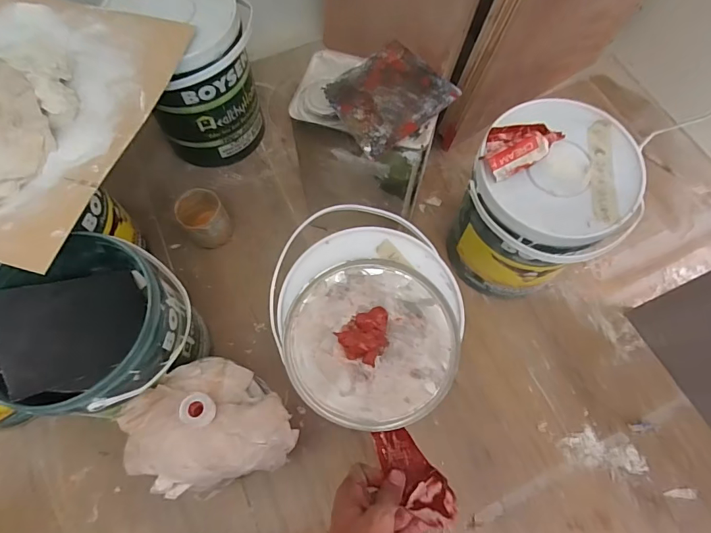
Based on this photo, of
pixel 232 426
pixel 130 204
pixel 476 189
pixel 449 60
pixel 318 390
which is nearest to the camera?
pixel 318 390

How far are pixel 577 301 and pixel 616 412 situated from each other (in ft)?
0.505

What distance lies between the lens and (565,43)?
0.618 m

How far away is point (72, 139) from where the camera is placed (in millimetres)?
472

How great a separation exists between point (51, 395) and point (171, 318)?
0.400 ft

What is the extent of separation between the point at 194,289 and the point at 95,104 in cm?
26.3

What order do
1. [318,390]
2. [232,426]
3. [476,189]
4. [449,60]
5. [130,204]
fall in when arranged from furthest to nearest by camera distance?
[130,204]
[449,60]
[476,189]
[232,426]
[318,390]

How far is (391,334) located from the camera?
1.251 feet

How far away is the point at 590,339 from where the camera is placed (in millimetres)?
603

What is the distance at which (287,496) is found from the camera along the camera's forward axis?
1.708 ft

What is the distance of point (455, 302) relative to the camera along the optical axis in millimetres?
400

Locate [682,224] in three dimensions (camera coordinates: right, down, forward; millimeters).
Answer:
(515, -66, 676)

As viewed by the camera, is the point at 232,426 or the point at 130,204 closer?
the point at 232,426

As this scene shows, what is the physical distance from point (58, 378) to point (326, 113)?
37.3cm

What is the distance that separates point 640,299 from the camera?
62.7 cm

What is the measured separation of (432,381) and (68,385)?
13.32 inches

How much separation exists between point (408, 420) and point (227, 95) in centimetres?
49.2

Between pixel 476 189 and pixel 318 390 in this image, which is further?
pixel 476 189

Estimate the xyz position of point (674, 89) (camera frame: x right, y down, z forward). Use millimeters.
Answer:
(539, -299, 726)

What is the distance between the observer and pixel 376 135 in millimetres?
429

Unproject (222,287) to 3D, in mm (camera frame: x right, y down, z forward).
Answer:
(-197, 31, 633)

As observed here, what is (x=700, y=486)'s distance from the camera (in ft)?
1.761
